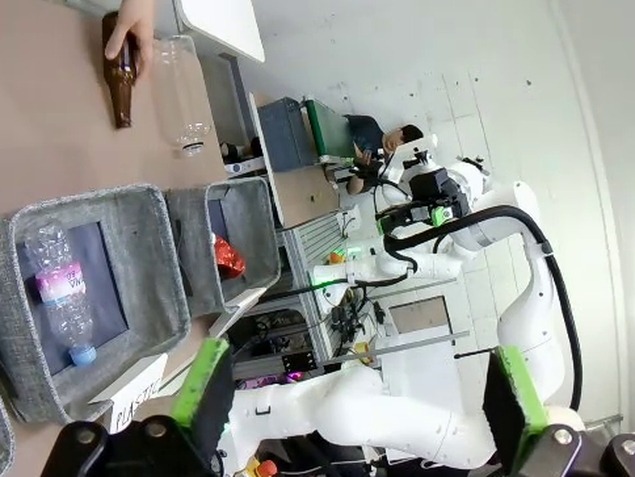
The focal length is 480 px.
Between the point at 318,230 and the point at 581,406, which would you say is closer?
the point at 318,230

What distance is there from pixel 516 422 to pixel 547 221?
3.86 m

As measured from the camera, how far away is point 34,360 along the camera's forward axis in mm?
379

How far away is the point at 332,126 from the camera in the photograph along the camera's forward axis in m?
2.34

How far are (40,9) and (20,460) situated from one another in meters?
0.59

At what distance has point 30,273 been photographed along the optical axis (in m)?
0.49

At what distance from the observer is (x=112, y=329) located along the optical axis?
61.1cm

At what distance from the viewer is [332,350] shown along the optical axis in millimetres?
2120

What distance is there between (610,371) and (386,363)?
286.3cm

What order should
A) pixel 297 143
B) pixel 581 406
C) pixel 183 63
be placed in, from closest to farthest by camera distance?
pixel 183 63 < pixel 297 143 < pixel 581 406

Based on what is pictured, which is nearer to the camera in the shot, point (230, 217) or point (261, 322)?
point (230, 217)

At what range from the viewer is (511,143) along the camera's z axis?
3478 millimetres

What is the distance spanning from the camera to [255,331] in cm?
246.9

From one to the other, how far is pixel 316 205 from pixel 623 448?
242.4 cm

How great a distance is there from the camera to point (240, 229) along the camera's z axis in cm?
101.5

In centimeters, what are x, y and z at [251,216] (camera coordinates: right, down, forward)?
(-14.2, -4.8, 101.5)

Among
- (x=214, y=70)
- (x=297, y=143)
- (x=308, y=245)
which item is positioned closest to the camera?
(x=297, y=143)

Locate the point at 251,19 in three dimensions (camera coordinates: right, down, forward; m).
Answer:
(-0.237, -0.770, 1.546)

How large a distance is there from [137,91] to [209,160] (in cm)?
26.7

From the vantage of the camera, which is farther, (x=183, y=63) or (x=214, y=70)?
(x=214, y=70)

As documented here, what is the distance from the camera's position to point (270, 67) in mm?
3826

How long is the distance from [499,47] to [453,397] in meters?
2.71

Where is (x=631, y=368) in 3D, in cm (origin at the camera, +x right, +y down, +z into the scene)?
(265.2, 110.8, 331.0)
